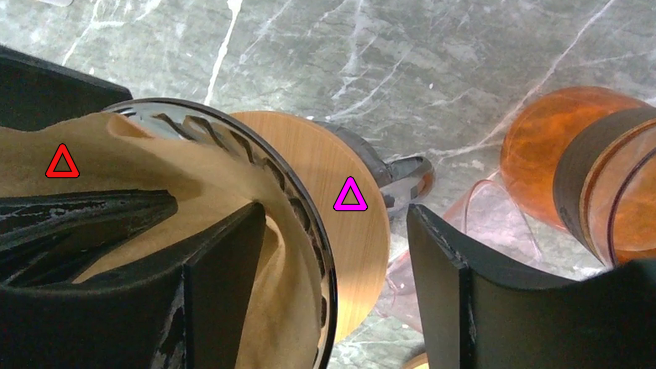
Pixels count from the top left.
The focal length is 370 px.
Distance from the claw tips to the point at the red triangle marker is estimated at 9.1 centimeters.
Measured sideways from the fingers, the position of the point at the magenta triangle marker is 0.6 centimeters right.
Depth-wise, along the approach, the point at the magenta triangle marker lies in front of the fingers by 1.0 centimeters.
